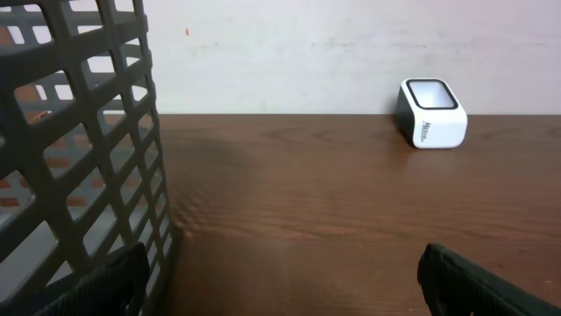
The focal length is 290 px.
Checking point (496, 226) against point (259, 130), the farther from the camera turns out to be point (259, 130).
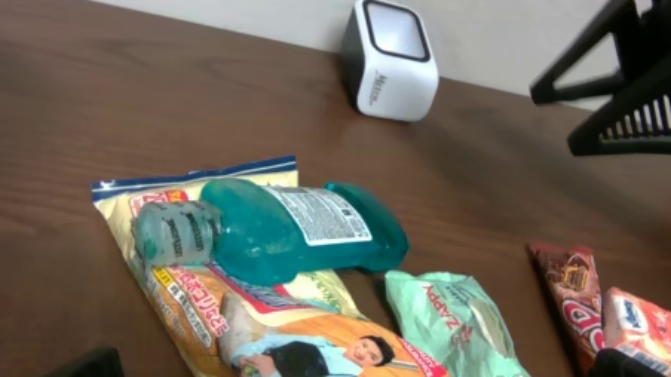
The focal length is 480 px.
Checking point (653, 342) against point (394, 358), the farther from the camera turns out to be point (653, 342).
